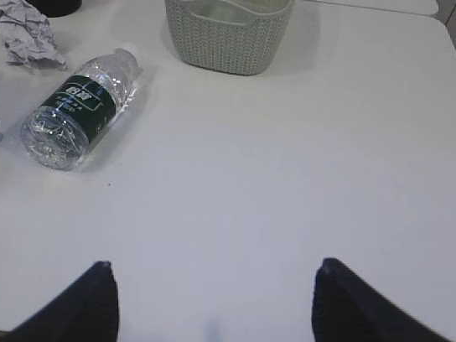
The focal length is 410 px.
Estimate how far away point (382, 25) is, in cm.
62.6
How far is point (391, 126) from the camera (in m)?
0.486
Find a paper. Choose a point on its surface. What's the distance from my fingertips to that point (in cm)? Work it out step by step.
Where the fingertips would meet: at (213, 271), depth: about 12.1 cm
Paper: at (23, 28), depth: about 49.9 cm
Ahead = object depth - fingertip depth = 49.9 - 12.1 = 37.8 cm
Right of the fingertips: about -23.2 cm
Down from the fingertips: about -21.3 cm
Straight-line distance = sqrt(ahead^2 + right^2 + down^2) = sqrt(37.8^2 + (-23.2)^2 + (-21.3)^2) = 49.2 cm
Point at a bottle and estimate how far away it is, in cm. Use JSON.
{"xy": [59, 133], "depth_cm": 38.3}
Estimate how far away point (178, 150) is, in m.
0.444
